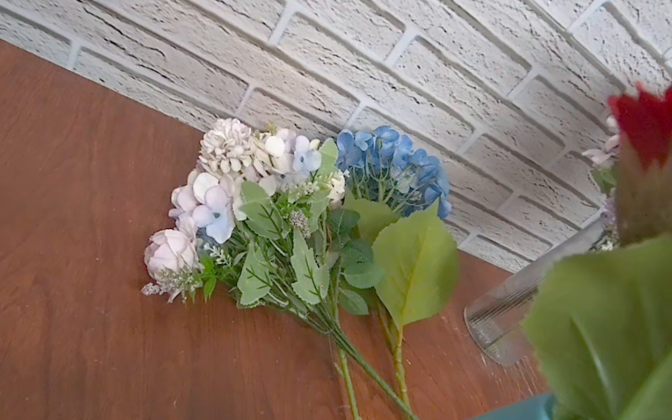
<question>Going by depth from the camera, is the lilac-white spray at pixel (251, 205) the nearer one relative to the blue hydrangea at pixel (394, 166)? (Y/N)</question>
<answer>Y</answer>
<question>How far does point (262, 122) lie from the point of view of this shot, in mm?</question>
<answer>The camera is 551 mm from point (262, 122).</answer>
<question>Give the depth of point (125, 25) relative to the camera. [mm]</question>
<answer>It's about 451 mm away.</answer>
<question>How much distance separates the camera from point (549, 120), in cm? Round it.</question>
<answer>The camera is 64 cm from point (549, 120).</answer>
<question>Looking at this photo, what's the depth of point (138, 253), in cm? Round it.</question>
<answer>Roughly 35 cm.</answer>
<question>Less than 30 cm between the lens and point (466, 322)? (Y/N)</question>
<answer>N</answer>
